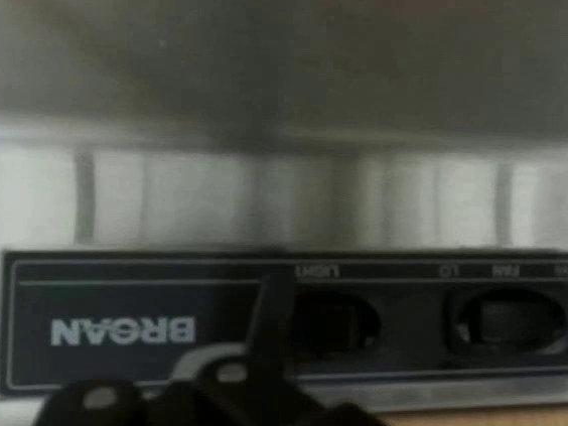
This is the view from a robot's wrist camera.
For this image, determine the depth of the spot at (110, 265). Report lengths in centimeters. 15.9
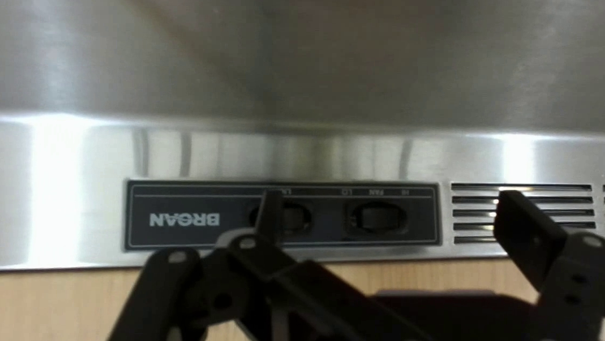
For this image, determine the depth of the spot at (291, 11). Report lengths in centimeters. 11.7
